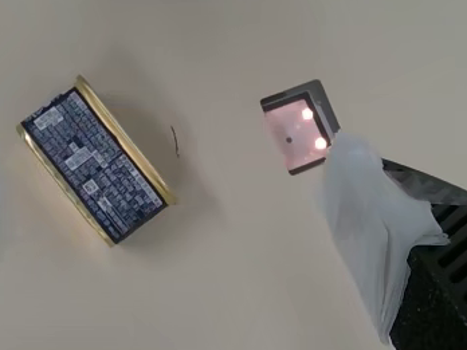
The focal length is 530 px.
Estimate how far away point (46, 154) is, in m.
0.315
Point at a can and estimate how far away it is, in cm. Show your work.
Location: (97, 166)
Opposite edges: (49, 103), (144, 225)
Apparent size = sqrt((144 - 49)^2 + (225 - 103)^2) = 155 px
True size: about 9.4 cm
Distance = focal length * true size / apparent size = 530 * 9.4 / 155 = 32.1 cm
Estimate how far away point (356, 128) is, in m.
0.399
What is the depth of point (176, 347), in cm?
35.5
